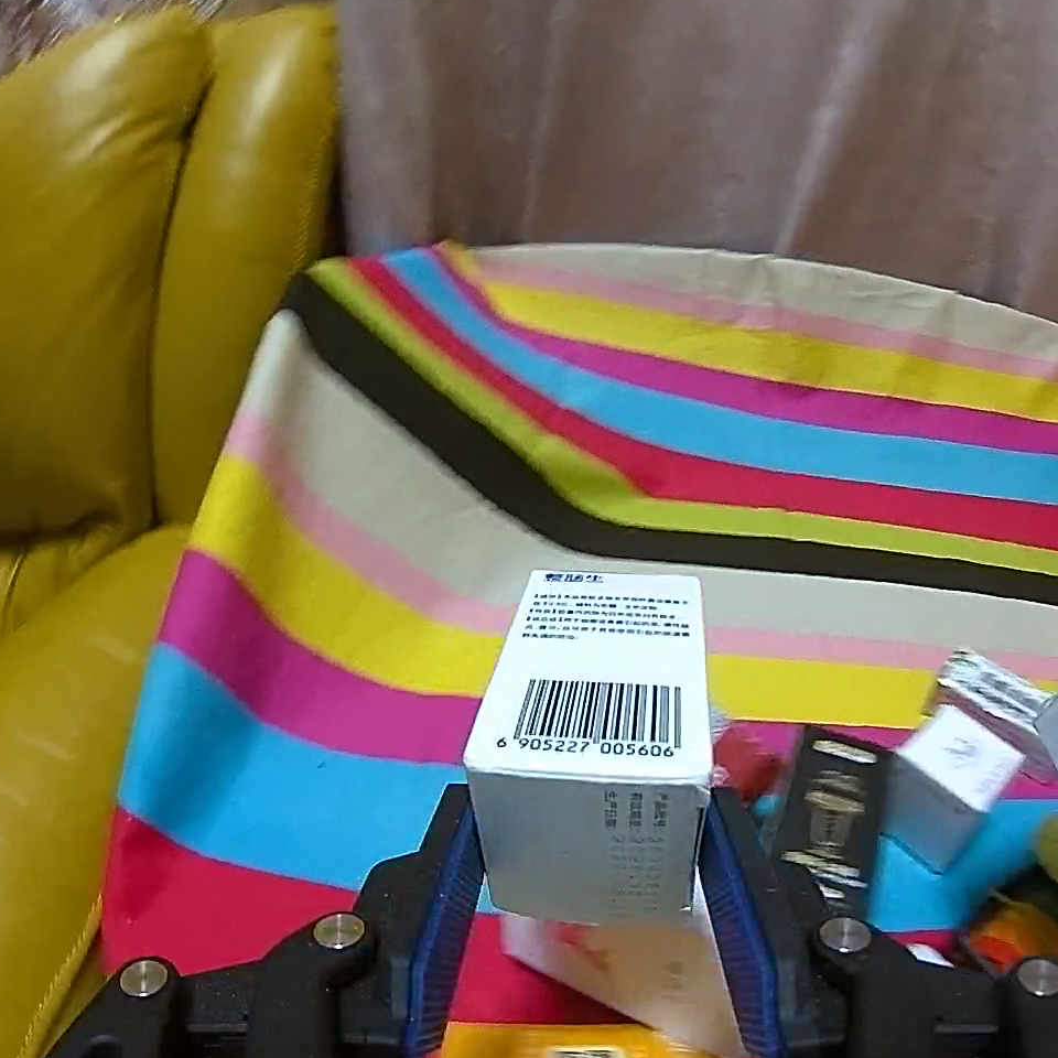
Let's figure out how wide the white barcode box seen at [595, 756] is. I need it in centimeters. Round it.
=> 4
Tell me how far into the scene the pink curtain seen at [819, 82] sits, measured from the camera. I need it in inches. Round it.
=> 17
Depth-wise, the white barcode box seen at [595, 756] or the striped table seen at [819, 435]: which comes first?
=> white barcode box
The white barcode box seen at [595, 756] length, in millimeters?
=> 72
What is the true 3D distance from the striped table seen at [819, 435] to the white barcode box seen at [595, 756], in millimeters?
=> 510
